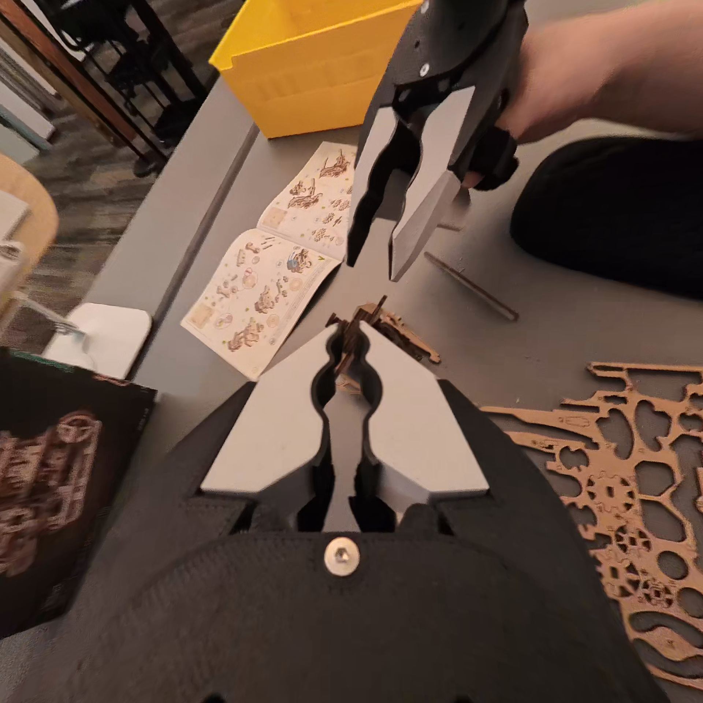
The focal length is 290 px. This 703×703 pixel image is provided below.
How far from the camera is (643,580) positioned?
16.2cm

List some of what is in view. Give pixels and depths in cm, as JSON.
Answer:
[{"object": "thin wooden stick", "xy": [471, 285], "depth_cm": 25.4}]

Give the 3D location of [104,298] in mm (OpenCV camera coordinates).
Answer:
(-351, -76, 418)

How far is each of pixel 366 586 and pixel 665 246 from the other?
0.949ft

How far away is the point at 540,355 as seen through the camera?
22.2 centimetres

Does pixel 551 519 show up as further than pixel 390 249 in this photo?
No

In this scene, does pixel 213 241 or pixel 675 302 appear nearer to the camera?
pixel 675 302

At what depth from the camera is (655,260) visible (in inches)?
8.04

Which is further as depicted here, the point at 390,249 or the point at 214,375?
the point at 214,375

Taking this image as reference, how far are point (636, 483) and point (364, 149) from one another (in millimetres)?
276

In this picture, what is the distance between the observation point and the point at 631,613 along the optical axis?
0.521 ft

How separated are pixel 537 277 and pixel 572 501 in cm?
16.7

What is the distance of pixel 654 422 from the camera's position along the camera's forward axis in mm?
187

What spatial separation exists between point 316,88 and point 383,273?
0.255 metres

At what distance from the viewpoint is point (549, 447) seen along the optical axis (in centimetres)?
19.8

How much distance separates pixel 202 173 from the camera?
1.521 ft

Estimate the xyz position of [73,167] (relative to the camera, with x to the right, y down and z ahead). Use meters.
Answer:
(-2.357, -1.562, 2.499)

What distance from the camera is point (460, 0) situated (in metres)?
0.156
